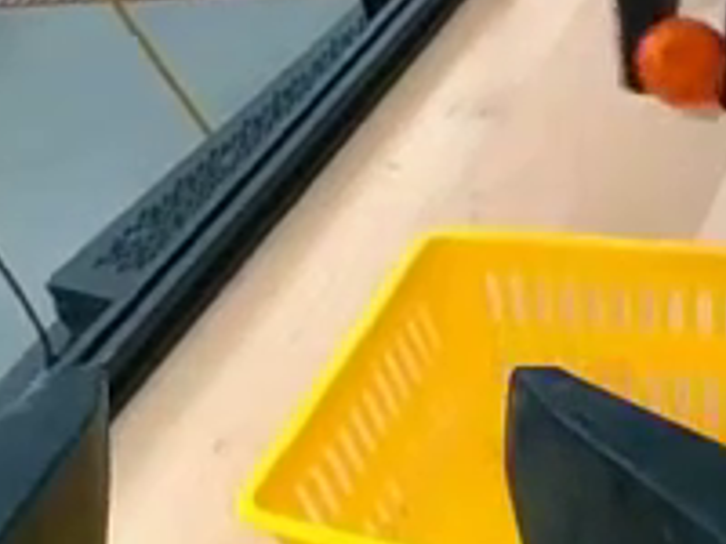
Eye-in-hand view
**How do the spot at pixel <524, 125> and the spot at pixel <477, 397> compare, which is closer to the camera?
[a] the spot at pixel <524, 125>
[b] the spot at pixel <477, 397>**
b

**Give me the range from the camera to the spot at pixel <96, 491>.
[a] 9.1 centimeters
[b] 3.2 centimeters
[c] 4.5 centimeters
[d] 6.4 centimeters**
a

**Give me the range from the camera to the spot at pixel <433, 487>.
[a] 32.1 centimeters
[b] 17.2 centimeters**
a

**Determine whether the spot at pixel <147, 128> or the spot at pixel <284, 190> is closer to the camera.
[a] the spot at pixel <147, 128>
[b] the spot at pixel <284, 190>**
b

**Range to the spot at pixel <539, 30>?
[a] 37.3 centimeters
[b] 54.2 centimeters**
b

